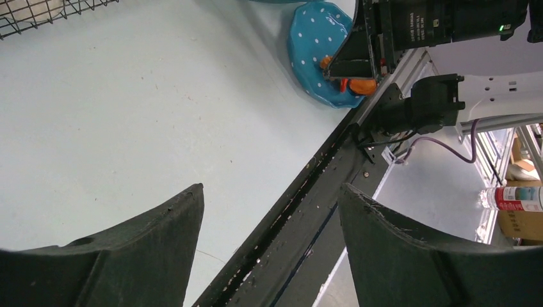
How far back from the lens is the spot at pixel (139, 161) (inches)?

12.1 inches

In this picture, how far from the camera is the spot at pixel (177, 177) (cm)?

32.8 centimetres

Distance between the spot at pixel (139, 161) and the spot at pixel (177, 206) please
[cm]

23.0 centimetres

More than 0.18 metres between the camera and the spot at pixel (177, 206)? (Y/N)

N

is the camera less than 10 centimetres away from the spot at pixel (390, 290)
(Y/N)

Y

